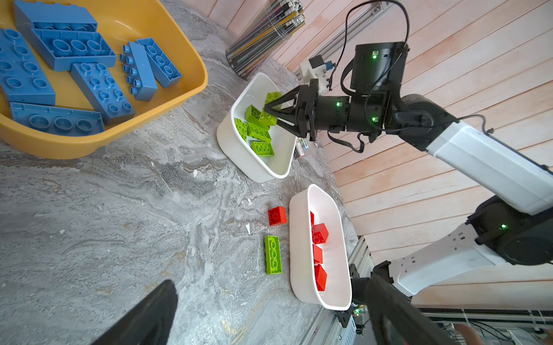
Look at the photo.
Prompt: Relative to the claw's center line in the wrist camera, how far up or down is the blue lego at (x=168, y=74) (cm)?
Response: 8.7 up

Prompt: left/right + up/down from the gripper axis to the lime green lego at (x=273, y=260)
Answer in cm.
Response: 0.9 right / 20.4 down

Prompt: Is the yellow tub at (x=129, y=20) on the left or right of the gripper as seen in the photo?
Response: left

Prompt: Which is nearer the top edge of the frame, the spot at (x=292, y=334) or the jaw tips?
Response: the jaw tips

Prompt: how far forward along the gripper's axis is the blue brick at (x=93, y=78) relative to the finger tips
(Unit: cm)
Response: 19.0

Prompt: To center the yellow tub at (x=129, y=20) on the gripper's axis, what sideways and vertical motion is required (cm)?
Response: 20.8 left / 15.6 up

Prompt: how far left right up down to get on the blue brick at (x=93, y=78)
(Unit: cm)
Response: 20.2 left / 8.4 up

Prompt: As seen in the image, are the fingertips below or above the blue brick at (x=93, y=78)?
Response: below

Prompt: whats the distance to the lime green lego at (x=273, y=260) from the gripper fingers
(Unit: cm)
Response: 28.4

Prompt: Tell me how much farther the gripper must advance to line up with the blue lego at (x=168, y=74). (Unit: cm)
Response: 28.1

